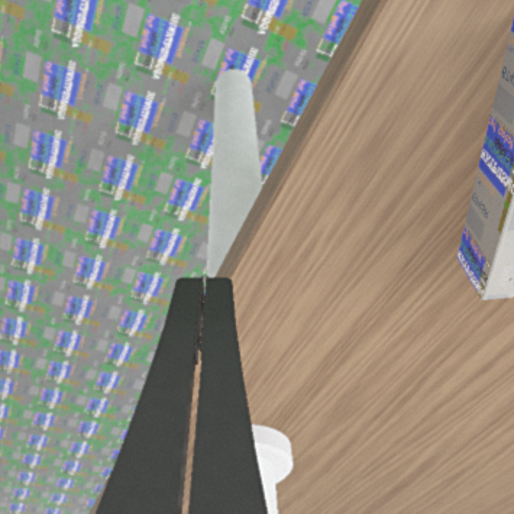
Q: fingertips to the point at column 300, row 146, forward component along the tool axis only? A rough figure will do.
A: 14 centimetres or so.
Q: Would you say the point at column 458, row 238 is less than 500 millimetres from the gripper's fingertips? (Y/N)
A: Y
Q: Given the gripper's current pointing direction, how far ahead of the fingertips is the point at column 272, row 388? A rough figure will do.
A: Approximately 12 centimetres.
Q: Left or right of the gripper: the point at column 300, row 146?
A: I'd say right.
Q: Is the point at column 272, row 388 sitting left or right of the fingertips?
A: Right for the point at column 272, row 388.
